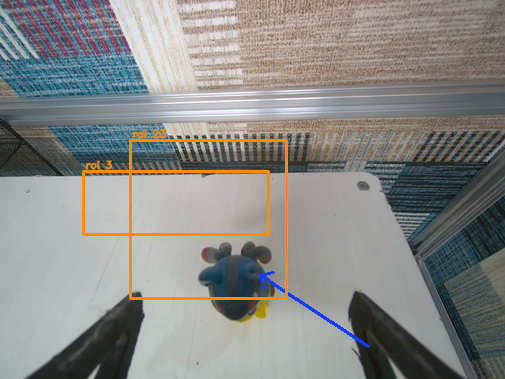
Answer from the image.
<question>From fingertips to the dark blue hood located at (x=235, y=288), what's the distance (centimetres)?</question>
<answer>1.9</answer>
